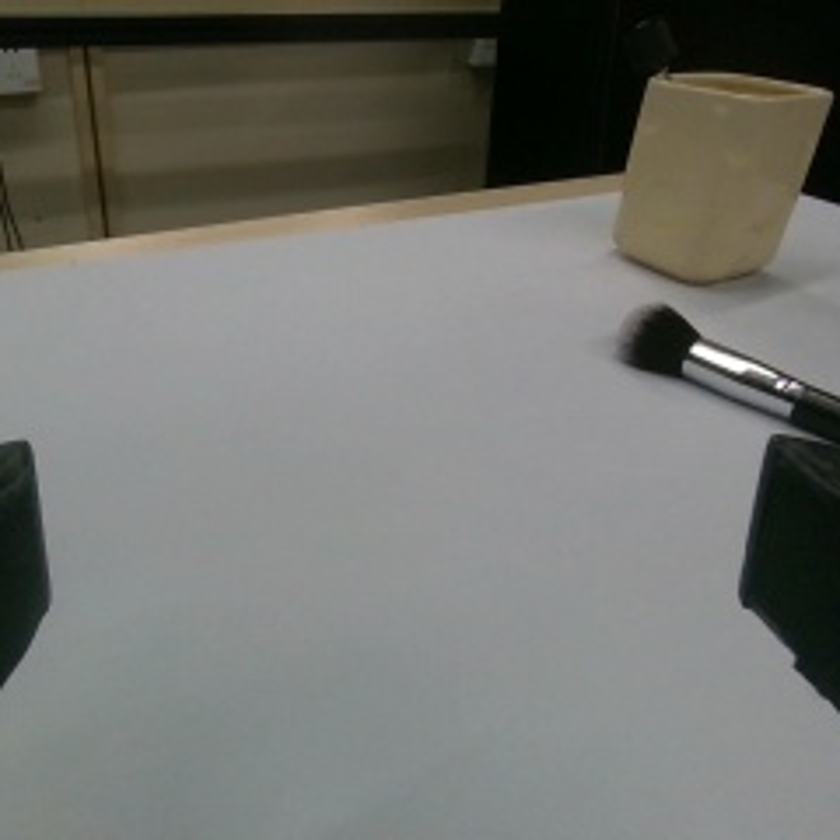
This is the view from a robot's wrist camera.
From the image, the width of the cream square cup is estimated at 9.6 centimeters.
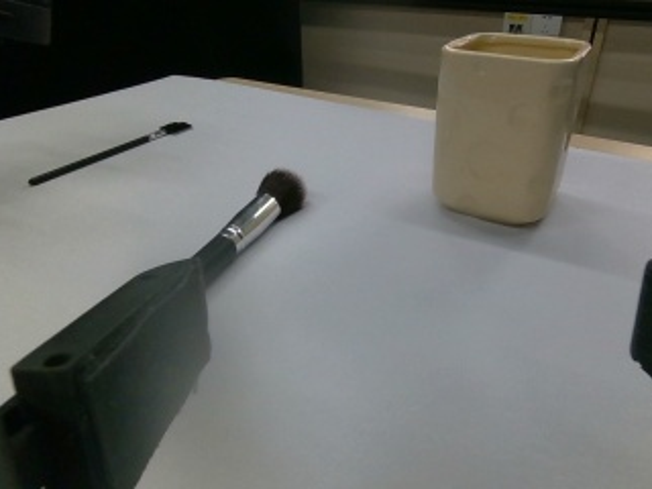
From the image, the width of the cup is estimated at 8.1 centimeters.
